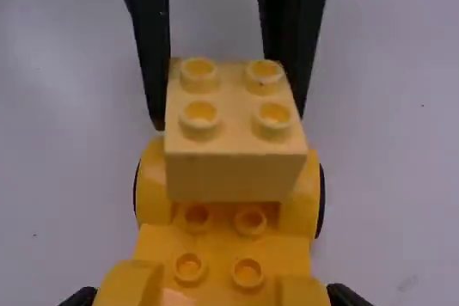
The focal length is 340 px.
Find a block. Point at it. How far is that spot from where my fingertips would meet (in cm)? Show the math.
Where the fingertips would meet: pixel (214, 304), depth: about 9.5 cm
Block: pixel (236, 147), depth: about 7.3 cm
Forward = object depth - fingertip depth = 7.3 - 9.5 = -2.2 cm
Right of the fingertips: about 0.5 cm
Down from the fingertips: about -4.2 cm
Straight-line distance = sqrt(forward^2 + right^2 + down^2) = sqrt((-2.2)^2 + 0.5^2 + (-4.2)^2) = 4.8 cm
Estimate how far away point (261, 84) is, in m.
0.082
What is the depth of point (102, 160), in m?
0.151
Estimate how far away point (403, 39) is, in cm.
20.3
